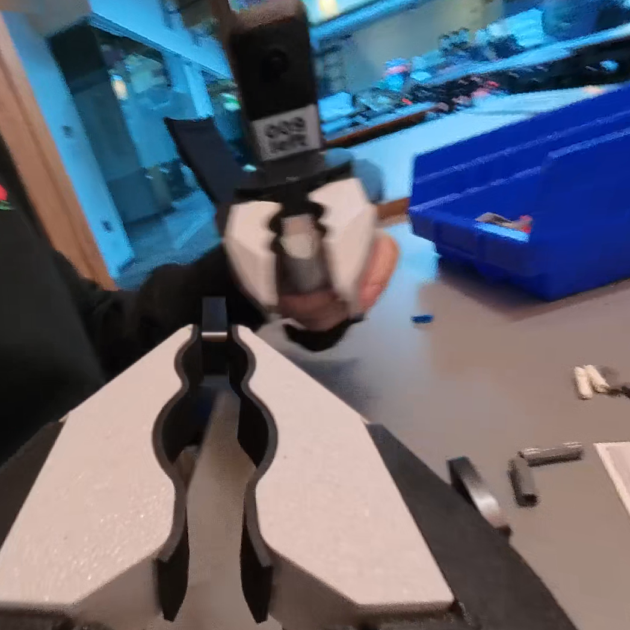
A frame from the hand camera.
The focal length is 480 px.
1. How far away from the viewer does the surface at 498,401 sit? I need it in centimetres.
29.5 cm
2. Which sits closer to the camera, the surface at 602,82 or the surface at 490,589, in this frame?
the surface at 490,589
3. Please compute the straight-line distance between the surface at 283,393 and the surface at 498,401. I need it in centimetres.
22.2 cm
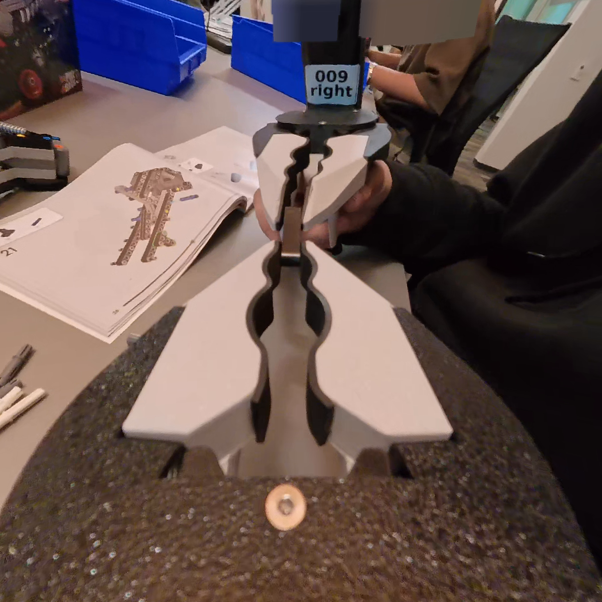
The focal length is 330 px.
4. How far away from the viewer does the open instruction booklet located at 81,240 sit? I need it in centimetres.
23.6 cm
5. Which sits closer to the camera, the surface at 541,170 or the surface at 501,85, in this frame?
the surface at 541,170
6. Please compute the straight-line distance between the surface at 541,170 and the surface at 585,231. I need it in centimetres.
8.1 cm
